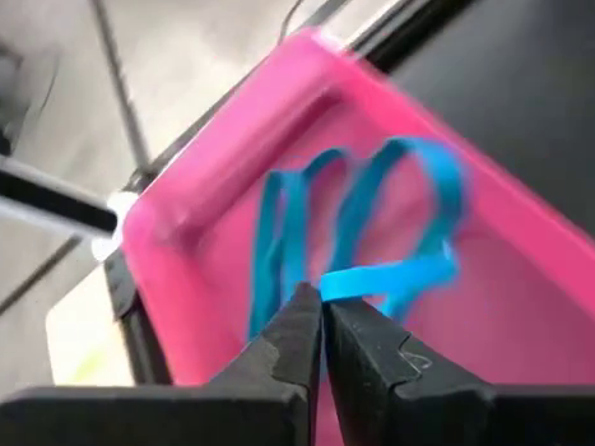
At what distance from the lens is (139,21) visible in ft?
7.126

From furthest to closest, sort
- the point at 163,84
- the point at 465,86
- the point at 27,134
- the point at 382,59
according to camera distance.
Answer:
the point at 27,134, the point at 163,84, the point at 382,59, the point at 465,86

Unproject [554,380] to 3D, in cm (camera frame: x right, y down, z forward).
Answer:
(12.0, 7.3, 19.4)

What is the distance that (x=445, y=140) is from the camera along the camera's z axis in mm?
190

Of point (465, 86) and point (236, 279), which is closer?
point (465, 86)

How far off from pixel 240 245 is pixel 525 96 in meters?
0.205

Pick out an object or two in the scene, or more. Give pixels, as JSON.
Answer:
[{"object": "blue rubber band", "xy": [384, 213]}]

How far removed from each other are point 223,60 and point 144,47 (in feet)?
1.998

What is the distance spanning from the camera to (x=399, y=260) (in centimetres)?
24.4

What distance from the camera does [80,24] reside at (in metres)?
2.509

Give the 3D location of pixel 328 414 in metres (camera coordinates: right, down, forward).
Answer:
(0.017, 0.109, 0.233)

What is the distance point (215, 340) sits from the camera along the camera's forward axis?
0.258 meters

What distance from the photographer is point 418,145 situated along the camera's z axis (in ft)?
0.658

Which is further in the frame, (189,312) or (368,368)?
(189,312)

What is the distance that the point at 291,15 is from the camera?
160.4 centimetres

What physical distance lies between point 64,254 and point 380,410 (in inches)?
82.99

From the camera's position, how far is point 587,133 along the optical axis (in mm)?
222

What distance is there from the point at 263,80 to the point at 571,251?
0.188m
